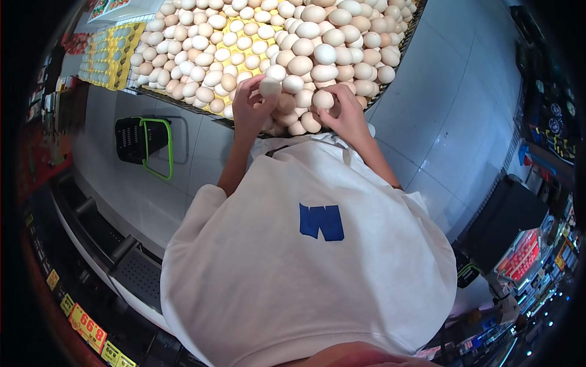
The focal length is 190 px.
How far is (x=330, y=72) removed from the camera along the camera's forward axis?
12.63 inches

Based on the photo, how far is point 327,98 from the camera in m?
0.33

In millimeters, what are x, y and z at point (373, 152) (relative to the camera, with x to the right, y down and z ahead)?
(142, -69, 347)

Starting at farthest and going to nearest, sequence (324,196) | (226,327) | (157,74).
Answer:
1. (157,74)
2. (324,196)
3. (226,327)

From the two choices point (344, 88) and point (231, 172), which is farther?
point (231, 172)

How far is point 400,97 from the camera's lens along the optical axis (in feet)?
3.64

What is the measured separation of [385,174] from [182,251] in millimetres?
375

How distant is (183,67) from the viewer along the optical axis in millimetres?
362

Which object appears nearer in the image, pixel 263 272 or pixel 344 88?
pixel 263 272

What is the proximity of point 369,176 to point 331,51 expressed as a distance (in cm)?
24.7

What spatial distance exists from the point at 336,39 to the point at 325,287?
40.2 centimetres

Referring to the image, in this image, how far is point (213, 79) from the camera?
386 mm

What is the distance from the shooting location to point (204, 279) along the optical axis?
0.16 meters

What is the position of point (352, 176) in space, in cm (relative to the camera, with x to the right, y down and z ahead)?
(7.4, -1.6, 26.6)

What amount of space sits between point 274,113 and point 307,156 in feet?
0.57

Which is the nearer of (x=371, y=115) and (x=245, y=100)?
(x=245, y=100)

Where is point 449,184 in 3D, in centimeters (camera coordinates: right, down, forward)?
(141.2, -3.0, 138.0)

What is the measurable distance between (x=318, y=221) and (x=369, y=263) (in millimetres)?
75

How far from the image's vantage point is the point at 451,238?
1663 millimetres

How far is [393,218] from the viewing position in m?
0.21

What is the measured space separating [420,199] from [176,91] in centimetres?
68.6

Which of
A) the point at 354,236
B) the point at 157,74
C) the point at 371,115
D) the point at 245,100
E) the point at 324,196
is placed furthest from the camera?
the point at 371,115

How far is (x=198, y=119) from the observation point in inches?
49.56
